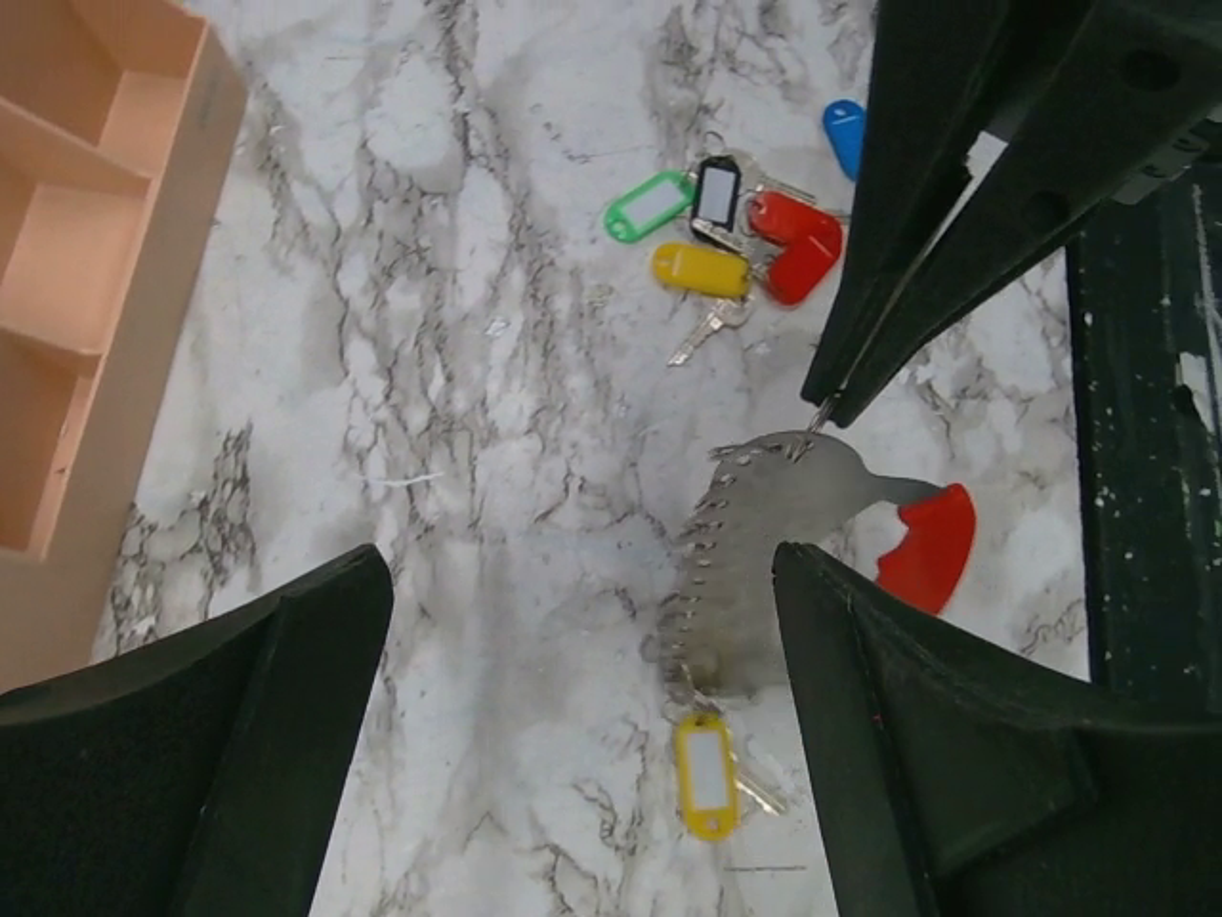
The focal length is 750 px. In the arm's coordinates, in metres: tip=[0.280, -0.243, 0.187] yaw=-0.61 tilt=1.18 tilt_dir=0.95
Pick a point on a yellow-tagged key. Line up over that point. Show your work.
Yellow-tagged key: pixel (705, 774)
Going straight down, the gripper lands at: (586, 637)
Gap right in the image ≈ 0.049 m
Gap up in the image ≈ -0.054 m
Image right, in the arm's axes = (cos(yaw), sin(yaw)) = (cos(-0.61), sin(-0.61)) = (0.820, -0.573)
Image up, in the arm's axes = (-sin(yaw), cos(yaw)) = (0.573, 0.820)
Move = gap right × image right + gap up × image up = 0.049 × (0.820, -0.573) + (-0.054) × (0.573, 0.820) = (0.009, -0.072) m
Goal = tip + move = (0.280, -0.243) + (0.009, -0.072) = (0.289, -0.315) m
Length of the move = √(0.009² + (-0.072)²) = 0.073 m
Lined up before moving (within 0.02 m)? 0.073 ≥ 0.02, so no
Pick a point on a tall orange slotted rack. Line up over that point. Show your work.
Tall orange slotted rack: pixel (77, 287)
Going straight down, the gripper lands at: (586, 637)
Gap right in the image ≈ -0.214 m
Gap up in the image ≈ 0.140 m
Image right, in the arm's axes = (cos(yaw), sin(yaw)) = (cos(-0.61), sin(-0.61)) = (0.820, -0.573)
Image up, in the arm's axes = (-sin(yaw), cos(yaw)) = (0.573, 0.820)
Move = gap right × image right + gap up × image up = -0.214 × (0.820, -0.573) + 0.140 × (0.573, 0.820) = (-0.095, 0.237) m
Goal = tip + move = (0.280, -0.243) + (-0.095, 0.237) = (0.185, -0.006) m
Length of the move = √((-0.095)² + 0.237²) = 0.255 m
Lined up before moving (within 0.02 m)? 0.255 ≥ 0.02, so no
